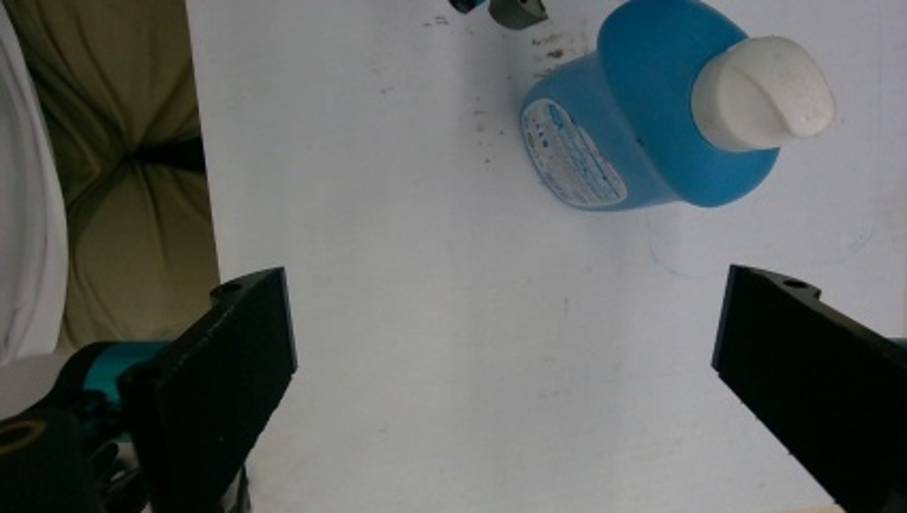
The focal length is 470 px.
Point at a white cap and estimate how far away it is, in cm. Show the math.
Position in the image: (764, 101)
Edge pixels: (743, 40), (775, 147)
Size in pixels = √((775 − 743)² + (147 − 40)²) = 112 px
True size ≈ 3.3 cm
Depth = focal length × true size / size in pixels = 470 × 3.3 / 112 = 13.8 cm
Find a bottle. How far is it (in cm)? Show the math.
Position in the image: (659, 120)
Edge pixels: (601, 27), (741, 195)
Size in pixels = √((741 − 601)² + (195 − 27)²) = 219 px
True size ≈ 8.1 cm
Depth = focal length × true size / size in pixels = 470 × 8.1 / 219 = 17.4 cm
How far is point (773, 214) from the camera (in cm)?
33.9
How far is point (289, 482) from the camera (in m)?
0.333
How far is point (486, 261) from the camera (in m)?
0.327
